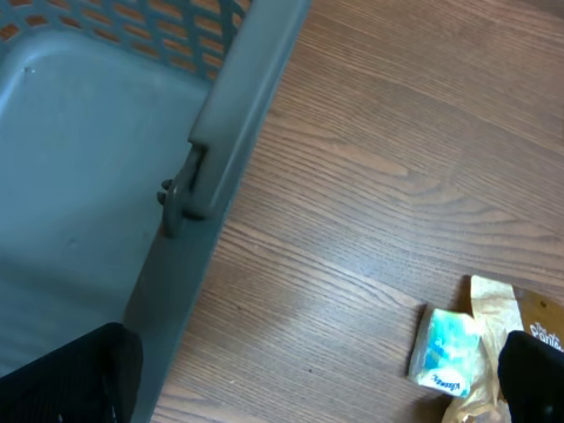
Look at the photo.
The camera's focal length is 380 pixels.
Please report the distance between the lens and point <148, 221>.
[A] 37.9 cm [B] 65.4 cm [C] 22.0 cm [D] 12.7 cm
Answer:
[A] 37.9 cm
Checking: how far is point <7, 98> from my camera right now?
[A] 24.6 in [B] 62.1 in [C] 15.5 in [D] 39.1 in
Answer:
[C] 15.5 in
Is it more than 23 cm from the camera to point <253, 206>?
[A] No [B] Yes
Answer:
[B] Yes
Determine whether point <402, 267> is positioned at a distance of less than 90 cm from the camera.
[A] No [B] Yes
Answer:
[B] Yes
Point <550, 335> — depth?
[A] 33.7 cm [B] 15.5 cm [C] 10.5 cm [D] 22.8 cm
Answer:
[A] 33.7 cm
